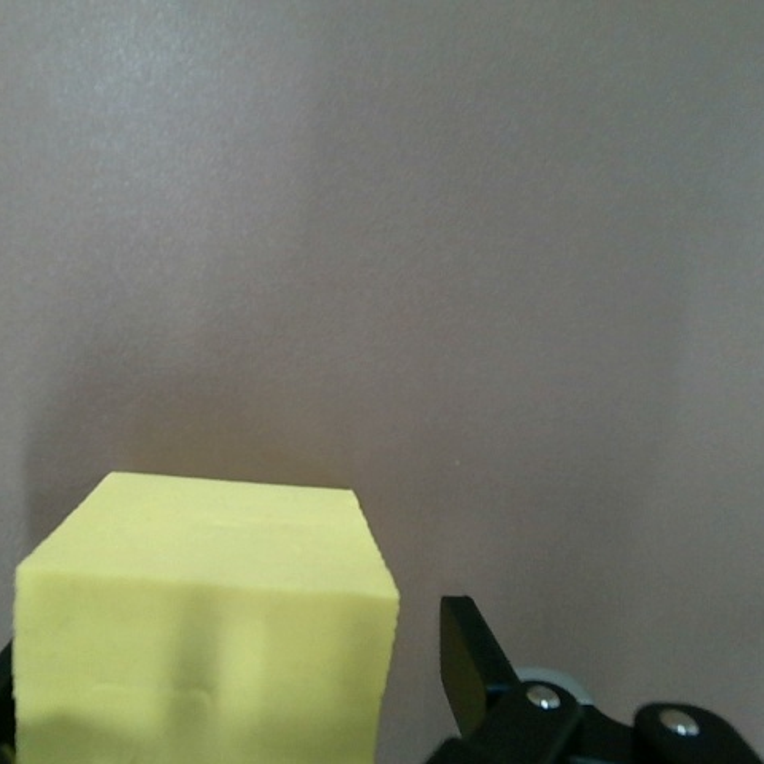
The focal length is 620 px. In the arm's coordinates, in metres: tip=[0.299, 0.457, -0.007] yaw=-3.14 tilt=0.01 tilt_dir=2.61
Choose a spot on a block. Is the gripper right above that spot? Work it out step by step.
Block: at (206, 621)
Going straight down, the gripper lands at: (259, 606)
Offset right in the image ~ -0.005 m
Offset up in the image ~ 0.029 m, after correcting for the viewing angle (in raw pixels, the point is below the landing spot)
Image right, in the arm's axes = (cos(yaw), sin(yaw)) = (cos(-3.14), sin(-3.14)) = (-1.000, -0.002)
Image up, in the arm's axes = (-sin(yaw), cos(yaw)) = (0.002, -1.000)
Move = offset right * image right + offset up * image up = -0.005 * (-1.000, -0.002) + 0.029 * (0.002, -1.000) = (0.005, -0.029) m
Goal = tip + move = (0.299, 0.457) + (0.005, -0.029) = (0.304, 0.428) m
Distance to move = sqrt(0.005**2 + (-0.029)**2) = 0.029 m
Lined up (within 0.02 m)? 0.029 >= 0.02, so no
